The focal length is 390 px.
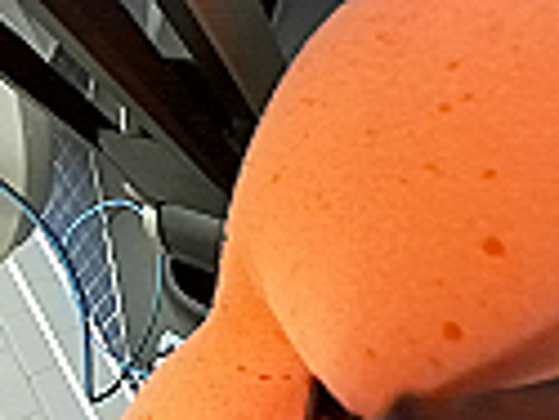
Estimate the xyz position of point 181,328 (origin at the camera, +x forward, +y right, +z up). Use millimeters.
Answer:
(427, -107, -130)

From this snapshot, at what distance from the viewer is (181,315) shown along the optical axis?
426 millimetres

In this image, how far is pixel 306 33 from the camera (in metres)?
0.42

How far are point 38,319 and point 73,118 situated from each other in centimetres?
101.9

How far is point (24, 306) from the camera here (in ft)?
3.39

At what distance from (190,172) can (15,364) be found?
1.03 metres

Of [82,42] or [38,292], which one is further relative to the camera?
[38,292]

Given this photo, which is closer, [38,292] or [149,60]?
[149,60]

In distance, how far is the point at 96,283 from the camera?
3.300 ft

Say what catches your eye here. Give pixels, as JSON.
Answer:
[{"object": "thin blue cable", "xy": [78, 288]}, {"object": "bright red-orange soft sponge", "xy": [458, 203]}]

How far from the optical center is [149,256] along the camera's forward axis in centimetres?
45.6

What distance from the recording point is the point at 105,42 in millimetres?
129

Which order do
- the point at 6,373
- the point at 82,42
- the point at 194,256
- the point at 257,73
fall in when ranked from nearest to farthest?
the point at 82,42 < the point at 257,73 < the point at 194,256 < the point at 6,373

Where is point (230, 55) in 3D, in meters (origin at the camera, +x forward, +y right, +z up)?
(0.173, -0.022, 0.068)

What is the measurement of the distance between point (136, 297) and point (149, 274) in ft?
0.12

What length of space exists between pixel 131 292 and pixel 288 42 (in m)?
0.34

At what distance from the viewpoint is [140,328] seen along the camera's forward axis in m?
0.46

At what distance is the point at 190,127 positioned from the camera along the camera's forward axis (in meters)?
0.17
